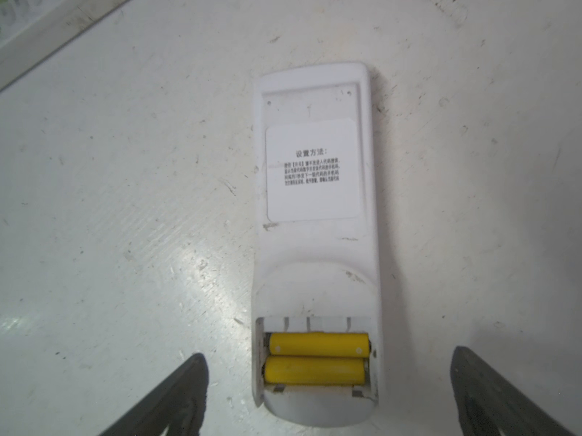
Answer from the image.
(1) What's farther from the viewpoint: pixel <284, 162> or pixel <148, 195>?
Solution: pixel <148, 195>
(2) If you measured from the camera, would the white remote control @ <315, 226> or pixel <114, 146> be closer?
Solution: the white remote control @ <315, 226>
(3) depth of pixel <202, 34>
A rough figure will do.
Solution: 15 cm
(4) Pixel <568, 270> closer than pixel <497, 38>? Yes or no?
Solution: yes
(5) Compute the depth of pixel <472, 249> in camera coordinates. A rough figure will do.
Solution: 10 cm
